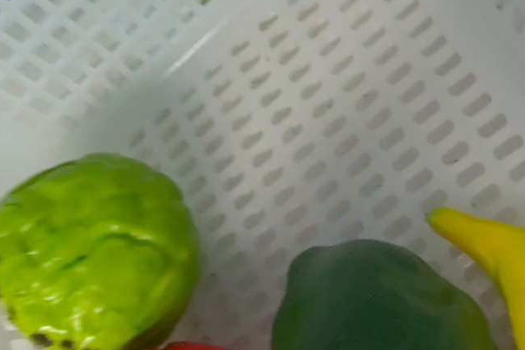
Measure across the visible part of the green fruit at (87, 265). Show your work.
Physical size ≈ 6.8 cm
Endpoints: (6, 310), (187, 211)
Apparent size = √((187 - 6)² + (310 - 211)²) = 206 px
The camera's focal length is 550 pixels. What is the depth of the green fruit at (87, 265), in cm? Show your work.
Distance from the camera = focal length × physical size / apparent size = 550 × 6.8 / 206 = 18.2 cm
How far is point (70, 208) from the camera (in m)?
0.188
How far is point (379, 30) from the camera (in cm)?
22.8
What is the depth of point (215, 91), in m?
0.253
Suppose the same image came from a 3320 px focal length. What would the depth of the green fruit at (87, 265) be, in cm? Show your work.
Distance from the camera = focal length × physical size / apparent size = 3320 × 6.8 / 206 = 109.6 cm
